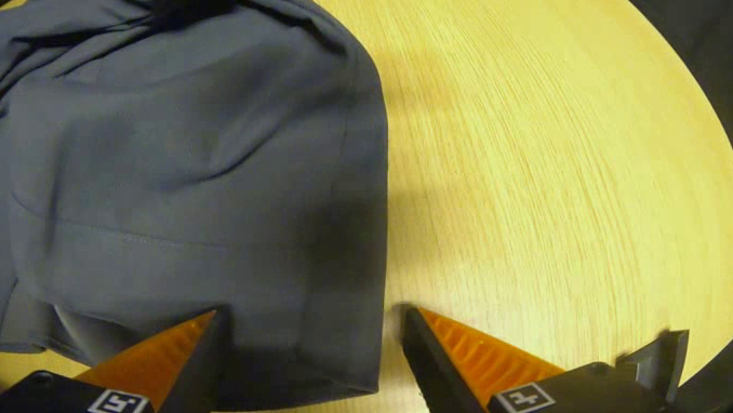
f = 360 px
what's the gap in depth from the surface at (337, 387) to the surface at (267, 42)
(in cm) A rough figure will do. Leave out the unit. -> 6
